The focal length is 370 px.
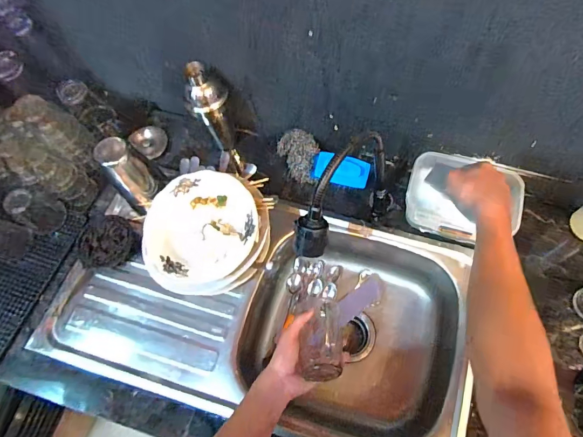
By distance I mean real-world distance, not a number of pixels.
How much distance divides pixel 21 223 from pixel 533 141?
93.6 cm

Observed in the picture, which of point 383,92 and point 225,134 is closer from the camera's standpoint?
point 383,92

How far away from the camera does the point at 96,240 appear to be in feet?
2.425

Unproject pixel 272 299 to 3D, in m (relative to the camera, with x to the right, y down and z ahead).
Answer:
(-0.035, 0.168, 0.766)

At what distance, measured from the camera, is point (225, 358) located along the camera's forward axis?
2.122ft

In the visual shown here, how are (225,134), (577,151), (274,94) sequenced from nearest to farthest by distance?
(577,151)
(274,94)
(225,134)

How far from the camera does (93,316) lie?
2.277 feet

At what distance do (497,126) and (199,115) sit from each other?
53.9 centimetres

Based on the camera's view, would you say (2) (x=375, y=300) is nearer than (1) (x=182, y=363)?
No

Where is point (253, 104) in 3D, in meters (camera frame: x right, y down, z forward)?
(-0.071, -0.231, 0.766)

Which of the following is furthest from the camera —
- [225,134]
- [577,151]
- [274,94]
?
[225,134]

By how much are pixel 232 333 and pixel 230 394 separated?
100mm

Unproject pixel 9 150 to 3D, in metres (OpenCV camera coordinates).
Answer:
(-0.496, -0.120, 0.723)

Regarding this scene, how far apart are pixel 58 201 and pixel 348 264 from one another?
0.594m

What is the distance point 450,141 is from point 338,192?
234 millimetres

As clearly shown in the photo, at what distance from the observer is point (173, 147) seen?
84.9 cm

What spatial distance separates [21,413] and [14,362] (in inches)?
28.39

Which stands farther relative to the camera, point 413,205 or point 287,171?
point 287,171

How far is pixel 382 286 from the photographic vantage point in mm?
775

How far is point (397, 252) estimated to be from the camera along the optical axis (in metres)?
0.774

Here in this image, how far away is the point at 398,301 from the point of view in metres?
0.758

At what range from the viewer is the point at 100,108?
2.708ft

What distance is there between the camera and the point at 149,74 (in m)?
0.854
